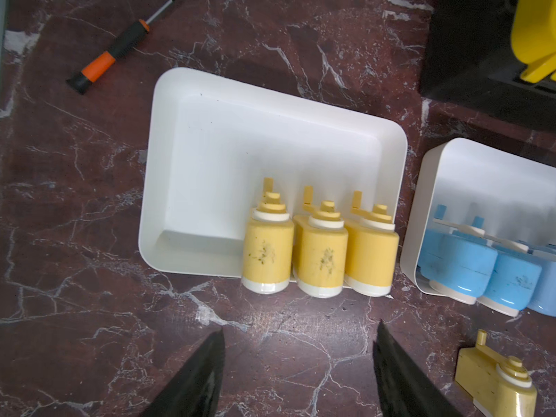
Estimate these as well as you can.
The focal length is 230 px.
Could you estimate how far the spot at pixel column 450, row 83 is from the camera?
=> 24 centimeters.
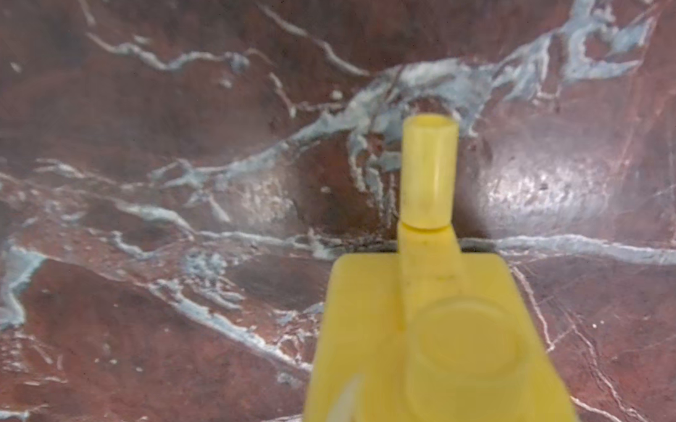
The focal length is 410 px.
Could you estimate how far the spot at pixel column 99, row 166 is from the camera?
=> 11 centimeters.
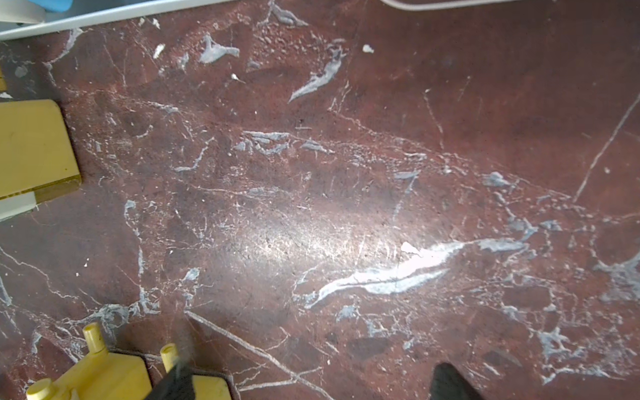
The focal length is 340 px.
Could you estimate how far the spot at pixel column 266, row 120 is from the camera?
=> 19 centimeters.
